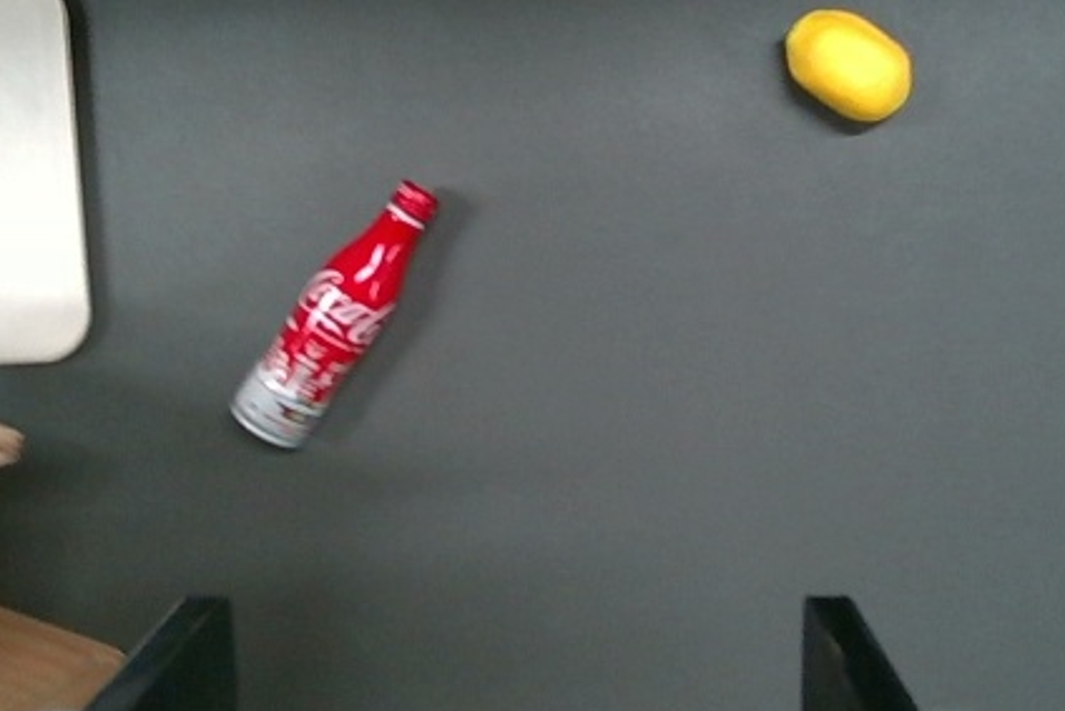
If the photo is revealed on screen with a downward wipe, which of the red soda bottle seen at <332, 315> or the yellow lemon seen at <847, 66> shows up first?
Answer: the yellow lemon
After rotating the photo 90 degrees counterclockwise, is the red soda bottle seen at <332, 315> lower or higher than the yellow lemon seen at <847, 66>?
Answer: lower
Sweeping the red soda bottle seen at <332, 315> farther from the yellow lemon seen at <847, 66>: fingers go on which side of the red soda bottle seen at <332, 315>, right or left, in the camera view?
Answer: right
